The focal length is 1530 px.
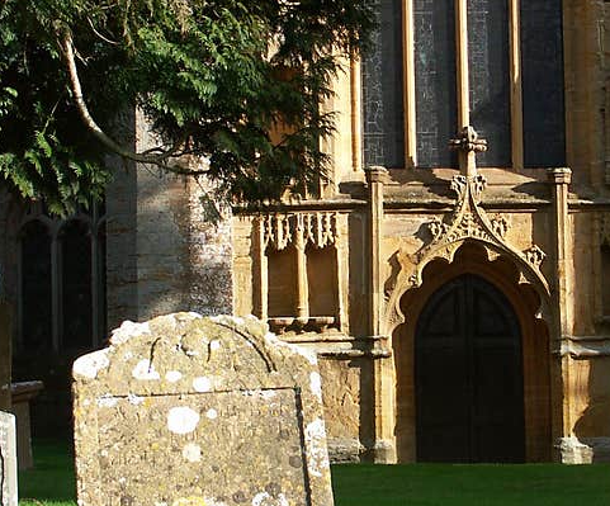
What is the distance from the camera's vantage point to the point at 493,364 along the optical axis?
69.5ft

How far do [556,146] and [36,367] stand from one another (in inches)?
396

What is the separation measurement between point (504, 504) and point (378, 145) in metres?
8.82

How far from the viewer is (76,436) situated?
22.4 feet

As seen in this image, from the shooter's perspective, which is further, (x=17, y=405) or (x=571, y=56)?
(x=571, y=56)

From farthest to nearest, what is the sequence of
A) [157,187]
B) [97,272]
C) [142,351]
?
1. [97,272]
2. [157,187]
3. [142,351]

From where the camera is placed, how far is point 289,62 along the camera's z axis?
50.2 ft

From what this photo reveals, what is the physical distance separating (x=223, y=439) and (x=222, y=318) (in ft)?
1.81

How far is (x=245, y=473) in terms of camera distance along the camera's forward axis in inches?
273

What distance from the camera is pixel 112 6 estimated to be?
11913mm

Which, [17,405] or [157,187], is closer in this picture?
[17,405]

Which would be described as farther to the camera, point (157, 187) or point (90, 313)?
point (90, 313)

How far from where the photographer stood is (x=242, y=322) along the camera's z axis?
23.1 ft

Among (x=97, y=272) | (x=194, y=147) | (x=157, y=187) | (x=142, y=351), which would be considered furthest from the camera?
(x=97, y=272)

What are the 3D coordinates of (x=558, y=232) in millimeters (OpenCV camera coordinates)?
(3394, -274, 20349)

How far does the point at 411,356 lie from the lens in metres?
21.1

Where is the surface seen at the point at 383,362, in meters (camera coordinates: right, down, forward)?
(1.03, 1.44, 20.06)

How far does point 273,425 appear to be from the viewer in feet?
23.0

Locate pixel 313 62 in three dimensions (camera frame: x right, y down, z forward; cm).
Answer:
(9, -187, 1511)

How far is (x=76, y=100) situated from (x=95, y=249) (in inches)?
533

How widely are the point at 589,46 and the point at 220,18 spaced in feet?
28.7

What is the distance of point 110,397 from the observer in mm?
6880

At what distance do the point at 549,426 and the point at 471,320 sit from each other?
185 cm
